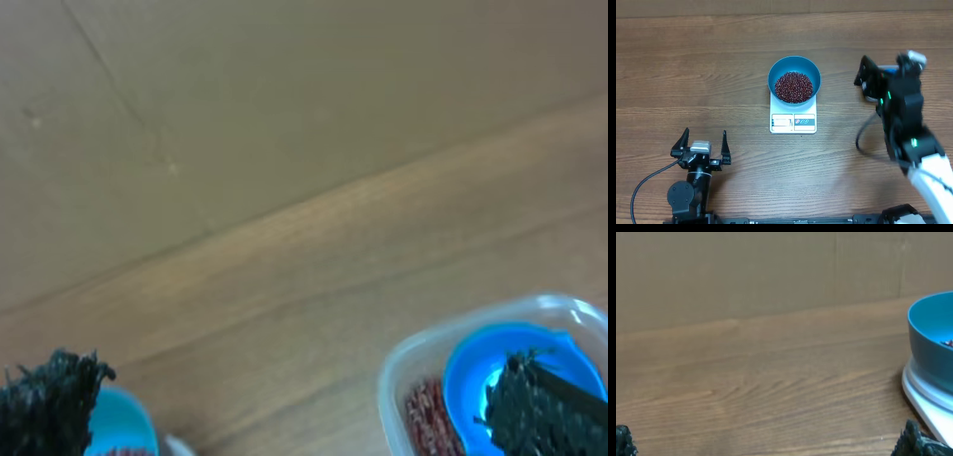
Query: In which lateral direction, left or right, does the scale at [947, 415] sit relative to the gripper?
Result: Right.
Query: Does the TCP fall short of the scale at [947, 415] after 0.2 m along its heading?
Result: No.
